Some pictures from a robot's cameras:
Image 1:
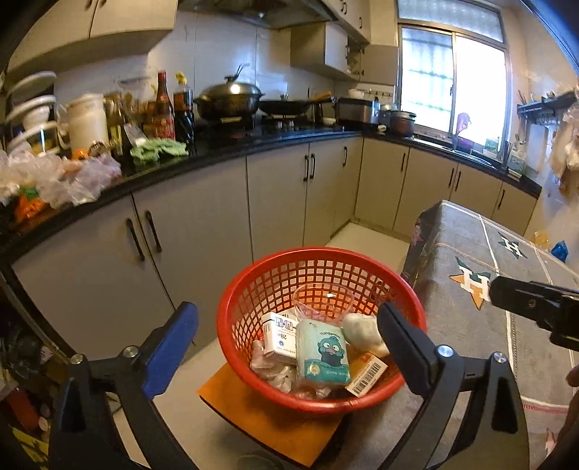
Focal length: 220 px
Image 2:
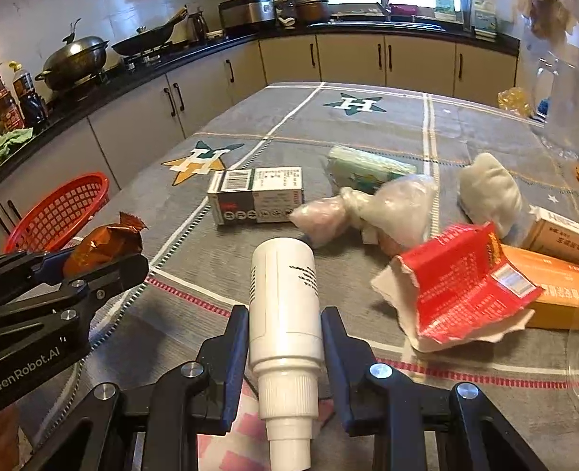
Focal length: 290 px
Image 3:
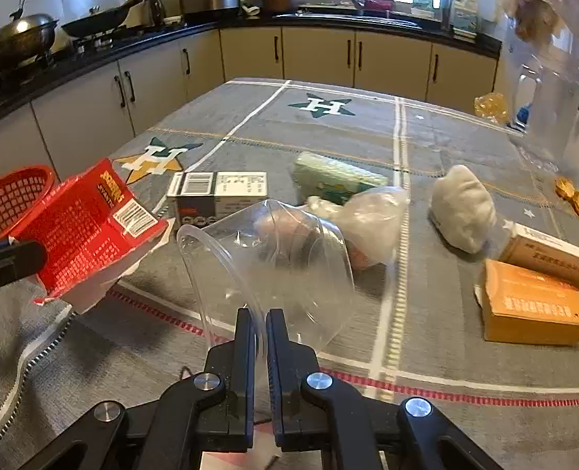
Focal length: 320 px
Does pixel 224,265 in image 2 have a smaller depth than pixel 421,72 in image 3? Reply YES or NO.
YES.

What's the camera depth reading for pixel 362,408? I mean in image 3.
0.067 m.

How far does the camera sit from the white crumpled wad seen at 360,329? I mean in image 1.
0.213 m.

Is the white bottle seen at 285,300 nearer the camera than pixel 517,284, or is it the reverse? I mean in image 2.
The white bottle seen at 285,300.

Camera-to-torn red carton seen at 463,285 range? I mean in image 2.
0.156 m.

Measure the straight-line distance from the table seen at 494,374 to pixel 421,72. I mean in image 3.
1.491 m.

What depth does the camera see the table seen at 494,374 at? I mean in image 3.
0.159 m.

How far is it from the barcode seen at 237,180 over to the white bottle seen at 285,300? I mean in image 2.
0.149 m.

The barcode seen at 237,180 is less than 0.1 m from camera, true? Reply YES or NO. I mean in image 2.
NO.

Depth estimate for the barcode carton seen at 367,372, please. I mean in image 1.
0.186 m.

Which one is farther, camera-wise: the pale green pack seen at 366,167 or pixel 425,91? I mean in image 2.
Pixel 425,91.

